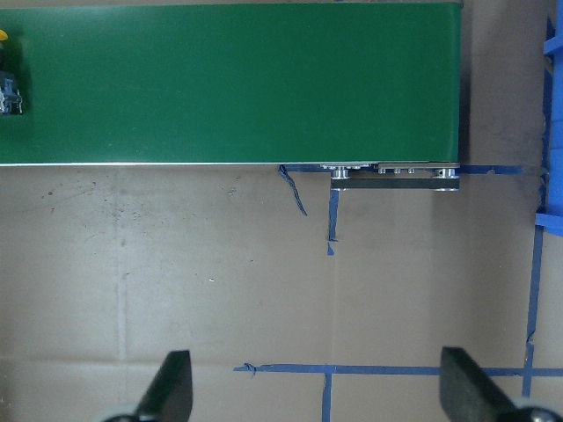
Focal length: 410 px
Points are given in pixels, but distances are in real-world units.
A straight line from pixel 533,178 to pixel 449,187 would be 14.3 centimetres long.
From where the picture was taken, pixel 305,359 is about 48.8 centimetres away.
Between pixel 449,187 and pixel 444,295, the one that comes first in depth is pixel 449,187.
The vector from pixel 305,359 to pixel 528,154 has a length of 34.9 centimetres.
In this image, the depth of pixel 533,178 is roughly 46.6 centimetres.
